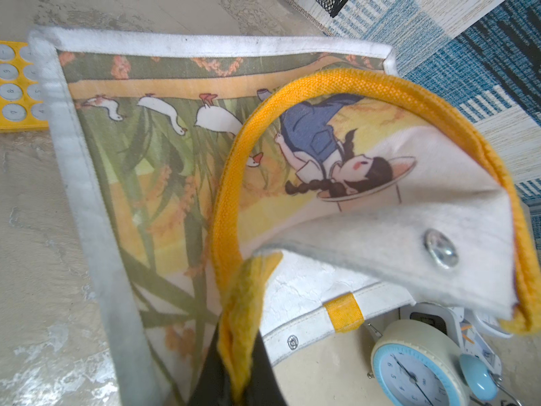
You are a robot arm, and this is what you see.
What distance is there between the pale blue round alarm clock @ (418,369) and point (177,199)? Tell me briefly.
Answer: approx 12.5in
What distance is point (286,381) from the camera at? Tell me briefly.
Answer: Depth: 10.1in.
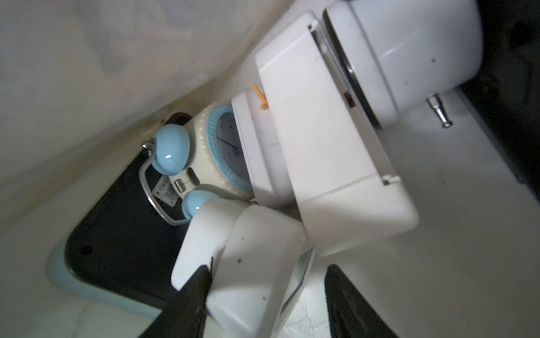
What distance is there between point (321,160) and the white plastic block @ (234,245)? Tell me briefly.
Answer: approx 2.2in
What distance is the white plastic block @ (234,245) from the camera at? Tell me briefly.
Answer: Depth: 3.5in.
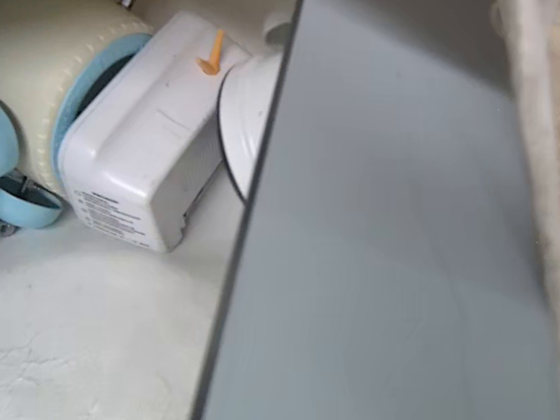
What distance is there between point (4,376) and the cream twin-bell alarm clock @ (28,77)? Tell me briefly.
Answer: approx 4.2in
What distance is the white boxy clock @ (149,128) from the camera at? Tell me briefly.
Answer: Depth: 9.4in.
